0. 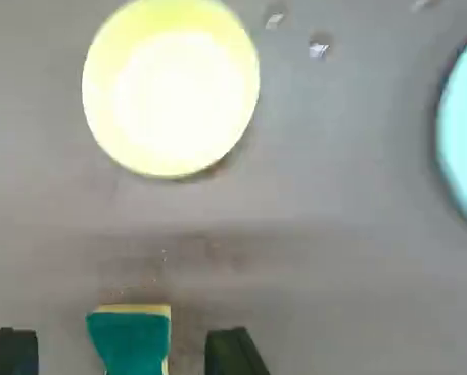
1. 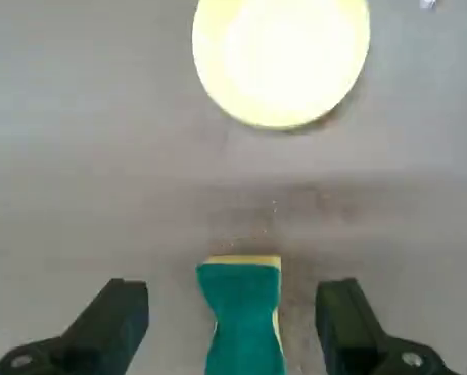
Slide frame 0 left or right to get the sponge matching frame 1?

right

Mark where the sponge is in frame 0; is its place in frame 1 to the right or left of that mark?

right

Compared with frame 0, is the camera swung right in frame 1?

no

